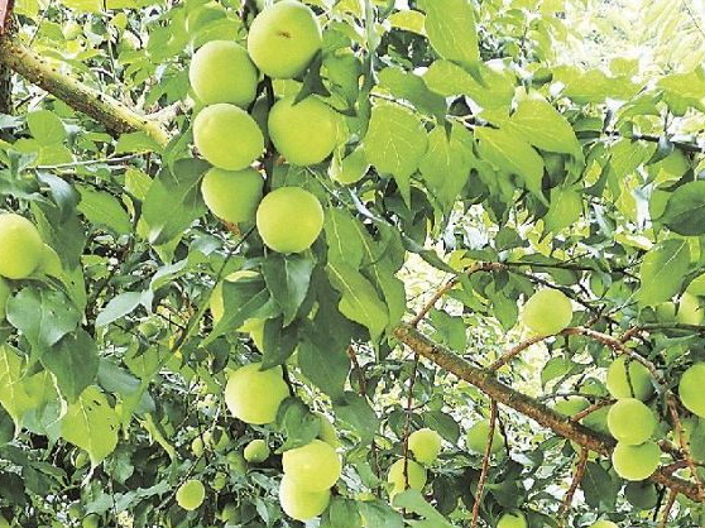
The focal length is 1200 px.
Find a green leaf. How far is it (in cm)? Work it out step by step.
Pixel: (396, 143)
Opposite edges: (388, 102), (408, 202)
Apparent size = √((408 − 388)² + (202 − 102)²) = 102 px
True size ≈ 6.1 cm
Depth = focal length × true size ÷ apparent size = 1200 × 6.1 ÷ 102 = 71.8 cm
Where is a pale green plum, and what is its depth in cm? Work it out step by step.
Pixel: (228, 137)
Opposite edges: (197, 114), (258, 157)
Apparent size = √((258 − 197)² + (157 − 114)²) = 75 px
True size ≈ 3.9 cm
Depth = focal length × true size ÷ apparent size = 1200 × 3.9 ÷ 75 = 62.4 cm
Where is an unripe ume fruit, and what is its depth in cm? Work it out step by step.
Pixel: (222, 73)
Opposite edges: (193, 53), (254, 97)
Apparent size = √((254 − 193)² + (97 − 53)²) = 75 px
True size ≈ 4.0 cm
Depth = focal length × true size ÷ apparent size = 1200 × 4.0 ÷ 75 = 64.0 cm
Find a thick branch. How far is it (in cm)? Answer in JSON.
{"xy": [605, 447], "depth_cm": 99.3}
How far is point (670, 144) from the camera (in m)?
0.880
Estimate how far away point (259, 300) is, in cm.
63.7
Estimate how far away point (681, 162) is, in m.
0.893
